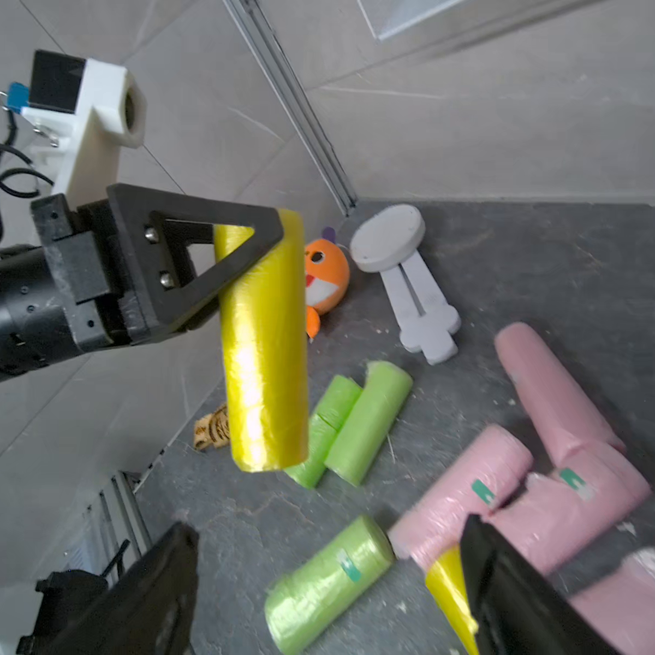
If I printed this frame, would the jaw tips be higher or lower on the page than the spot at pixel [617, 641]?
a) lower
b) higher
b

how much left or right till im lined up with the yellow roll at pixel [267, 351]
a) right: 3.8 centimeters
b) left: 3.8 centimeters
b

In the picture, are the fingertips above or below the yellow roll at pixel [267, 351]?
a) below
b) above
a

